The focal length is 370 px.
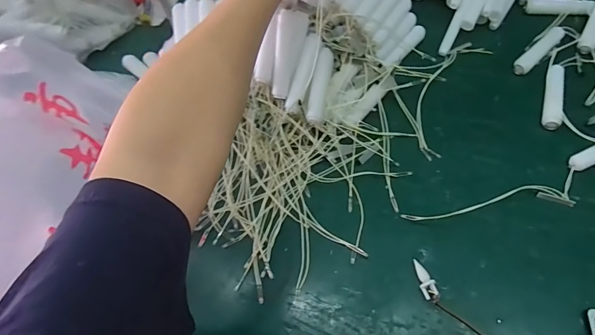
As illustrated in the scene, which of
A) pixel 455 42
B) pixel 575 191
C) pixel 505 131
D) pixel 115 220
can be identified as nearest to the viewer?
pixel 115 220

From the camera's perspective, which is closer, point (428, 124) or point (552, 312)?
point (552, 312)

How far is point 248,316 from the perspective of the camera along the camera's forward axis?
362mm

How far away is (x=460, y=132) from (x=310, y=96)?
7.11 inches

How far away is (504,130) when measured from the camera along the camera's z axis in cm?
41.0

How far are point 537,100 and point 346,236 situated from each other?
28.2cm

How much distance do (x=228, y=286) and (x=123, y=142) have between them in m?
0.199

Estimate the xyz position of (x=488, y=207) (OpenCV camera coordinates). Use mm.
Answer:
(200, 42, 365)

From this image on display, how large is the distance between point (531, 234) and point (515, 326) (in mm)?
93

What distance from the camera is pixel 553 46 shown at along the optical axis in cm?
44.6

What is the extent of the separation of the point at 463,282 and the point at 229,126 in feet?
0.842

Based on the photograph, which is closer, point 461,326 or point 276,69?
point 461,326

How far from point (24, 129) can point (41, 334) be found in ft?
0.963

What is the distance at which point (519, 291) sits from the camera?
32.2 centimetres

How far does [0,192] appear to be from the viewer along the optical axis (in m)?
0.430

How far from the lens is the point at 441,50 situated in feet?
1.574

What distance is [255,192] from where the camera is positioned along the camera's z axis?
0.417 metres

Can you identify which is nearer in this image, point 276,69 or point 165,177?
point 165,177

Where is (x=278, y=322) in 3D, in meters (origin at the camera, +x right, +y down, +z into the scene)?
(-0.016, 0.147, 0.353)

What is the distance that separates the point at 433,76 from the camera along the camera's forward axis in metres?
0.452

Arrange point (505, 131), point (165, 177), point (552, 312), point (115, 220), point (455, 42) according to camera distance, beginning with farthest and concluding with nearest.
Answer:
point (455, 42) → point (505, 131) → point (552, 312) → point (165, 177) → point (115, 220)

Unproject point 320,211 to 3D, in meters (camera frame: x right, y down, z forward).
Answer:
(0.026, 0.048, 0.400)

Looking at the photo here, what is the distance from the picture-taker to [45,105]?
0.335m
